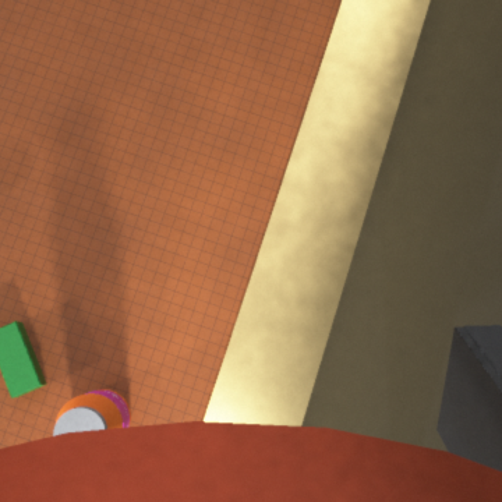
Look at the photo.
Q: left/right distance from the fingertips to the bottle
Use mm.
A: Best guess: 56 mm to the left.
Q: how far left-right is the block relative to the hand
Use mm.
A: Just about 129 mm to the left.
Q: Sideways, where's pixel x=20, y=352 compared to the fingertips? Use mm.
A: Estimate: 126 mm to the left.
Q: How far do I shift left or right to line up with pixel x=151, y=191? Use mm.
A: 31 mm to the left to line up with pixel x=151, y=191.
Q: The bottle: how far above or below the gripper axis, as the wrist camera sees it? Use mm.
A: The bottle is 174 mm down.
Q: Pixel x=122, y=307, left of the hand or right of it?
A: Left, as far as I can tell.
